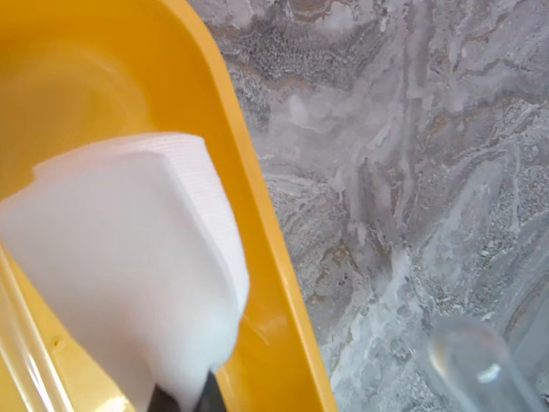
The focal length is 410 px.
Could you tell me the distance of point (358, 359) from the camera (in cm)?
25.3

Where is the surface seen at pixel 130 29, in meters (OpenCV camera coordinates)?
(-0.052, -0.059, 0.134)

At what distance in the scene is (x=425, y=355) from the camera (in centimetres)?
27.9

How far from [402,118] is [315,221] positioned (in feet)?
0.26

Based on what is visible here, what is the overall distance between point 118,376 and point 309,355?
7.7 cm

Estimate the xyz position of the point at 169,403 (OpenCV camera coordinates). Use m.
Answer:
(-0.022, 0.037, 0.083)

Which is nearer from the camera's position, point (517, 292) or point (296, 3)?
point (296, 3)

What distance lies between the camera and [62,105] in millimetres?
149

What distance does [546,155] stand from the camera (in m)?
0.32

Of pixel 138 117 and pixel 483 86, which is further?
pixel 483 86

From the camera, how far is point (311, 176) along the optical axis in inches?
8.79

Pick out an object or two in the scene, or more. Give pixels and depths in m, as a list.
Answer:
- yellow tray [238,155]: 0.128 m

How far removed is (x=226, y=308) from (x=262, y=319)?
2.95 inches

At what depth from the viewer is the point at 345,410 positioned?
251mm

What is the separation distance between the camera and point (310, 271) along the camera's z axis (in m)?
0.23

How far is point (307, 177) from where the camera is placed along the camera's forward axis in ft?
0.73

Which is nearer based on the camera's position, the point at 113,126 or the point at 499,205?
the point at 113,126

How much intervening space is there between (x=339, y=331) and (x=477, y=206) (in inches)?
4.72
